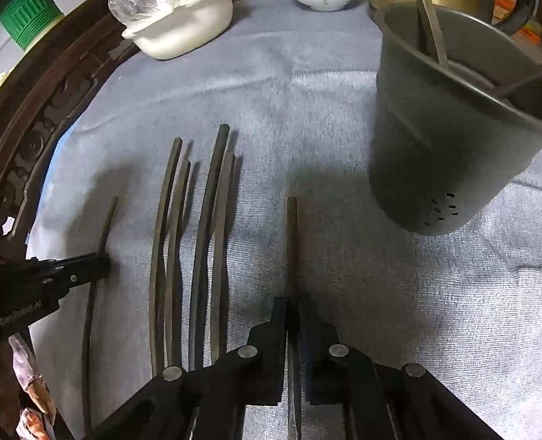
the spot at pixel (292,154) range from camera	0.159 m
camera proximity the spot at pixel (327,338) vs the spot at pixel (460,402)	the spot at pixel (460,402)
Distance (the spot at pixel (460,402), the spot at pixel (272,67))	0.270 m
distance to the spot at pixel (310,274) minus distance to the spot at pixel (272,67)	-0.081 m
